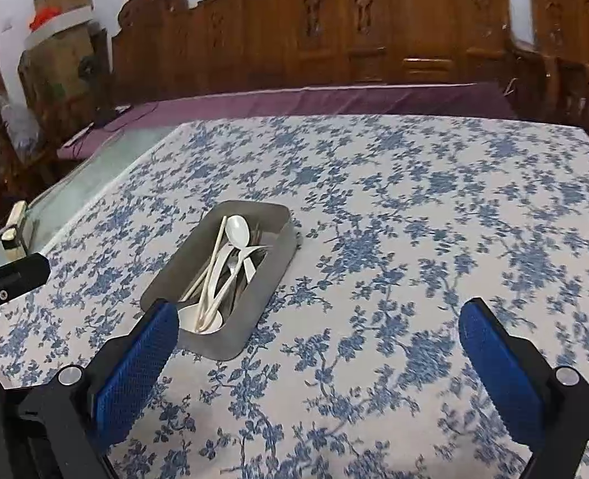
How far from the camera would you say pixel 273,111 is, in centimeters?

Maybe 120.4 cm.

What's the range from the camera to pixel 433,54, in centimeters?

Depth: 113.4 cm.

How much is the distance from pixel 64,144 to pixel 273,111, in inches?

Approximately 47.8 in.

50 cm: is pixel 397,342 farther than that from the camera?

no

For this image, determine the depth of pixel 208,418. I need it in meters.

It's about 0.303 m away.

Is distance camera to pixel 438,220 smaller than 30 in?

yes

